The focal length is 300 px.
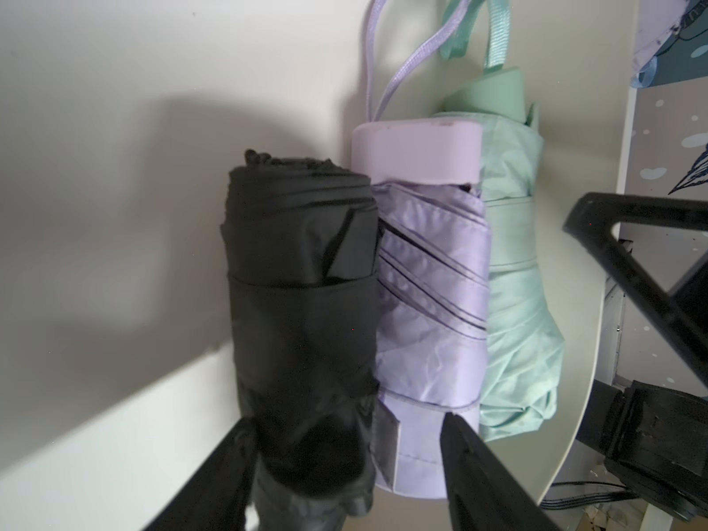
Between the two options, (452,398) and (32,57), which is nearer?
(32,57)

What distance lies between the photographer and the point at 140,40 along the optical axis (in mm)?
81

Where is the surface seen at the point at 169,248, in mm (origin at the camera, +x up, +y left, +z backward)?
(5, 62, -100)

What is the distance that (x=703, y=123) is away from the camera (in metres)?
0.39

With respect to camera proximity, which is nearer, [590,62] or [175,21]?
[175,21]

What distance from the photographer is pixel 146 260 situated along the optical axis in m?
0.10

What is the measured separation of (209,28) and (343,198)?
6.5 cm

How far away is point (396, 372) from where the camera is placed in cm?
11.0

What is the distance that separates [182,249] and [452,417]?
10.2 cm

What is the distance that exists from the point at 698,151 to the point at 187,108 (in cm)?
61.9

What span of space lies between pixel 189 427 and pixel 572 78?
21.4cm

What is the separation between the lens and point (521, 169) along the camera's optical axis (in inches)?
5.19

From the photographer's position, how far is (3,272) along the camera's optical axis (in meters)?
0.08

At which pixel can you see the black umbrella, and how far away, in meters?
(300, 275), 0.078 meters

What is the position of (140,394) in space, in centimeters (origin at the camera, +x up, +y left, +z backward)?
(-4.3, 7.5, -10.5)

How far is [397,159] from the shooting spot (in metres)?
0.10

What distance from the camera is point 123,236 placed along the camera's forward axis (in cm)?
9.2

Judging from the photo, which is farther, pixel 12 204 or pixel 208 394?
pixel 208 394
